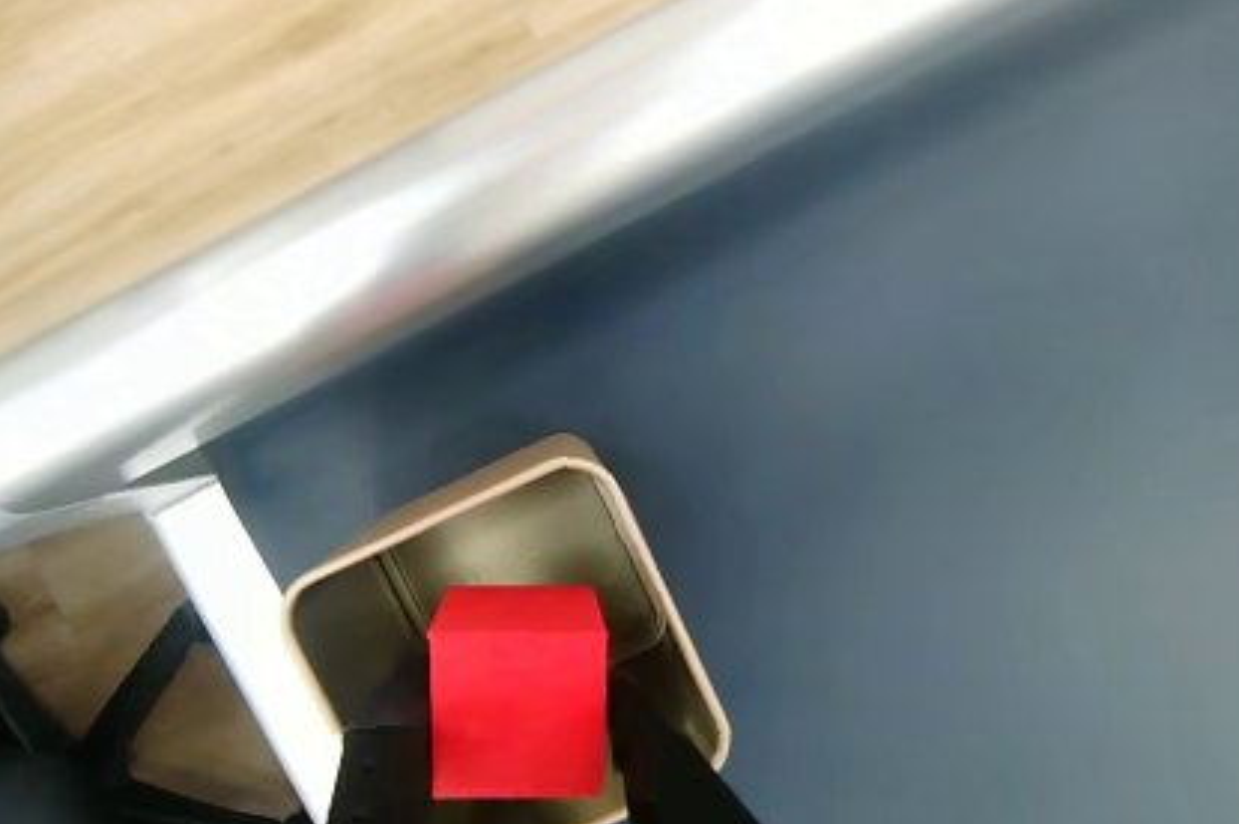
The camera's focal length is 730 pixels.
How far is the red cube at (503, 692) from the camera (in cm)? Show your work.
Actual size ≈ 3.3 cm
Edge pixels: (431, 692), (607, 692)
Apparent size = 607 - 431 = 176 px
Distance from the camera = focal length · actual size / apparent size = 730 · 3.3 / 176 = 13.7 cm
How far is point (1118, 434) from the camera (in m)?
0.20
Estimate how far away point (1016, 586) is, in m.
0.21
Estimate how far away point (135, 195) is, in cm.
91.2
